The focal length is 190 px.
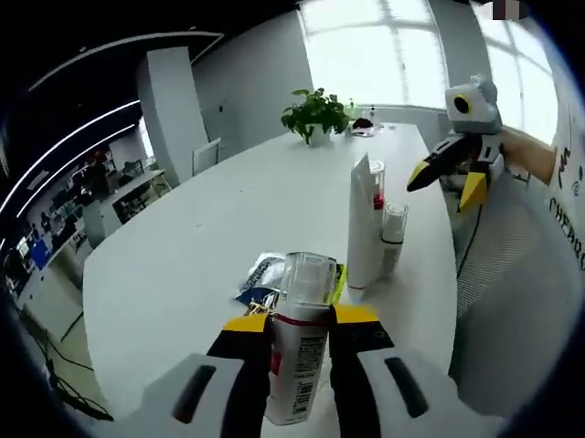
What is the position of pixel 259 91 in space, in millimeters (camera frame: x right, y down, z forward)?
(-572, -1907, 2425)

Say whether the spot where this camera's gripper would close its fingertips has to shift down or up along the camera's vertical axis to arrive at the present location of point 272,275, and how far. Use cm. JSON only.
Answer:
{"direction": "down", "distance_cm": 4.4}

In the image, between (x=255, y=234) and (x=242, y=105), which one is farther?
(x=242, y=105)

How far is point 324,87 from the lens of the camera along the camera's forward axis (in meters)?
2.08

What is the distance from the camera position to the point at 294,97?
2.30m

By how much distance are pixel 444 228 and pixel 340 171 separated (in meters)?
0.41

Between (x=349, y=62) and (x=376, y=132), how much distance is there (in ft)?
4.75

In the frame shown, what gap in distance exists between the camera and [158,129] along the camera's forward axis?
1.96 metres

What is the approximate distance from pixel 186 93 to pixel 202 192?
2.54 m

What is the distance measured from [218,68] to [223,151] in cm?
163.2

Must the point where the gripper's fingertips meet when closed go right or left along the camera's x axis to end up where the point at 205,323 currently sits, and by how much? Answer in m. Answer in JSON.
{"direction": "left", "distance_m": 0.139}

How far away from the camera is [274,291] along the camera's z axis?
28.0cm

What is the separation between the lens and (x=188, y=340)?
0.703 feet

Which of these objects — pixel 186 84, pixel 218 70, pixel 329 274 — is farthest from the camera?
pixel 218 70

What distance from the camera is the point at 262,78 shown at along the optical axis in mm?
2286

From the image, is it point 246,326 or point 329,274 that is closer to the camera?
point 246,326

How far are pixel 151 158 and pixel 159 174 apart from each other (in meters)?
2.37

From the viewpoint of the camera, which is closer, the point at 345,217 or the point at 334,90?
the point at 345,217

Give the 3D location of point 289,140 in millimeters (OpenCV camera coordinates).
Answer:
(-57, -572, 1337)

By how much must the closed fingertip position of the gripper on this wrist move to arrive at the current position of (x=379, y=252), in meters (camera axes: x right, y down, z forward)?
(0.105, -0.008, 0.097)

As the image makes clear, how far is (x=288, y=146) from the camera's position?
3.747 ft

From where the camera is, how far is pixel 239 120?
2.83m

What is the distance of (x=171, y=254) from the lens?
0.41 m

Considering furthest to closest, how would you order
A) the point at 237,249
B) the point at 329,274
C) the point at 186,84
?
the point at 186,84 > the point at 237,249 > the point at 329,274

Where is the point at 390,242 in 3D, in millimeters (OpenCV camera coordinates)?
(112, 29, 211)

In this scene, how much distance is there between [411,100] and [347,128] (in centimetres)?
139.2

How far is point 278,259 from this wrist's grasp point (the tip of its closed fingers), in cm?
22.0
